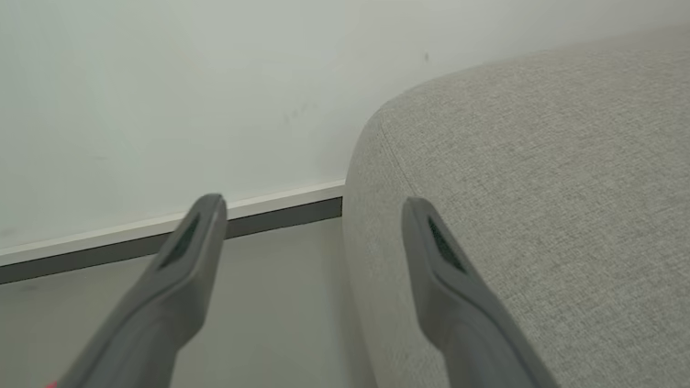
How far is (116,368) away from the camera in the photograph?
0.210 ft

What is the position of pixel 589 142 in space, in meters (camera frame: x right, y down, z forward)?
(0.140, -0.030, 0.262)

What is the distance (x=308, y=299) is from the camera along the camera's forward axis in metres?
0.64

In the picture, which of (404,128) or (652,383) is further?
(404,128)

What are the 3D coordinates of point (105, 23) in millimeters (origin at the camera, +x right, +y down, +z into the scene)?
(-292, -207, 514)

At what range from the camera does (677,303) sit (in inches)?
7.14

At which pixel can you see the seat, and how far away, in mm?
(651, 182), 227 mm

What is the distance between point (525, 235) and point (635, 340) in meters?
0.07

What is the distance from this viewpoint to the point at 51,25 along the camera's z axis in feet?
1.65

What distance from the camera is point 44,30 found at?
19.87 inches

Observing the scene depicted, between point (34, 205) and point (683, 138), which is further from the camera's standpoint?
point (34, 205)

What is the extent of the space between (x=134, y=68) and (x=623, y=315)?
57.3 cm

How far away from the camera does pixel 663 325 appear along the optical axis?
0.18 metres

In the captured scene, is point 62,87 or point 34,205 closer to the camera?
point 62,87

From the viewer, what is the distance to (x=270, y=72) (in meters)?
0.59

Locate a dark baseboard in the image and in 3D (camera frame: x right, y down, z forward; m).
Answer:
(54, 260), at (-0.483, 0.110, 0.707)

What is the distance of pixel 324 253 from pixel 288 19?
353 mm

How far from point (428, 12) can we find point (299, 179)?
0.31 meters

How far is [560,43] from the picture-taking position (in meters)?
0.65
